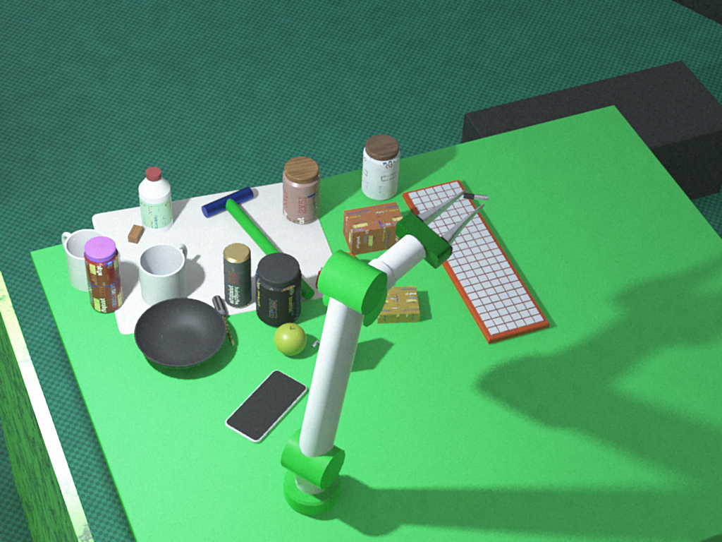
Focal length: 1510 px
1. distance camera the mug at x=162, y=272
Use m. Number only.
2.98
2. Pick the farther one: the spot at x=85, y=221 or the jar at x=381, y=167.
spot at x=85, y=221
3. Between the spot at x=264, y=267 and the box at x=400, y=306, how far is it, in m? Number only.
0.28
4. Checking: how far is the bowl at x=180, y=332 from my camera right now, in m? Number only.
2.88
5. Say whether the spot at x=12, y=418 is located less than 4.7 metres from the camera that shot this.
Yes
